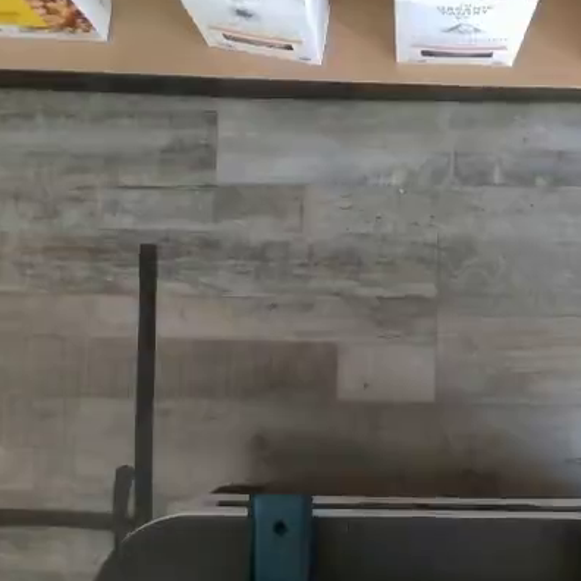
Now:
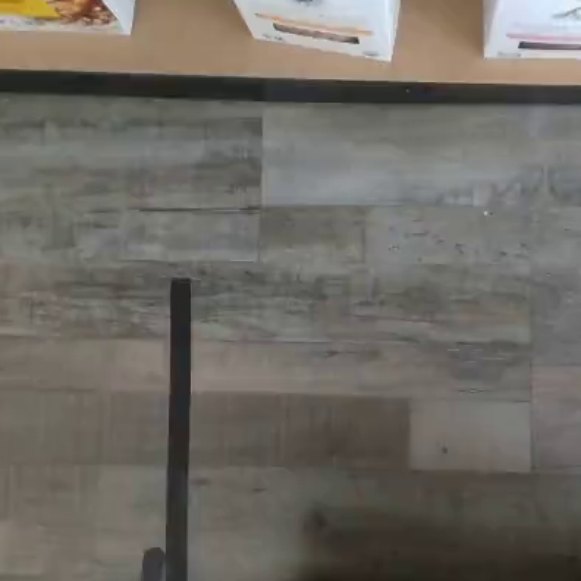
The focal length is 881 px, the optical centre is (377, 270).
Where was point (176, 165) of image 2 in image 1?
[145, 150]
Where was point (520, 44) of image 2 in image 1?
[422, 52]
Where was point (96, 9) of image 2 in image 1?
[78, 21]
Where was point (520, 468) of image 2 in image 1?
[426, 399]
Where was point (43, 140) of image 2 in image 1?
[33, 128]
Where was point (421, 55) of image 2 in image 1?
[349, 60]
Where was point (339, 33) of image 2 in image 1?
[276, 41]
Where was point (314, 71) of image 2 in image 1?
[258, 72]
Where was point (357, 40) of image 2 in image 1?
[291, 47]
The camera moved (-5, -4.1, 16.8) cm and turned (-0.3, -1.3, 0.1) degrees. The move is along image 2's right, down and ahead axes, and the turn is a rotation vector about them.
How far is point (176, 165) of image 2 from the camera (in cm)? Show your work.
Same point in image 1: (145, 150)
Lens distortion: small
Corrected for the turn = (145, 150) rotated by (0.3, 1.3, -0.1) degrees = (166, 146)
Disparity in y = 146 - 165 = -19 px
Pixels from centre = 146 - 270 = -124 px
Depth = (focal length · move down - pixels from centre · move ahead) / disparity = (881 · (-4.1) - (-124) · 16.8) / (-19) = (-3612.1 - (-2083.2)) / (-19) = -1528.9 / (-19) = 80.5 cm
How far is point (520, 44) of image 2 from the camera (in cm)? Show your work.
Same point in image 1: (422, 52)
Lens distortion: small
Corrected for the turn = (422, 52) rotated by (0.3, 1.3, -0.1) degrees = (442, 47)
Disparity in x = 442 - 520 = -78 px
Pixels from centre = 442 - 377 = 65 px
Depth = (focal length · move right - pixels from centre · move ahead) / disparity = (881 · (-5) - 65 · 16.8) / (-78) = (-4405 - 1092) / (-78) = -5497 / (-78) = 70.5 cm
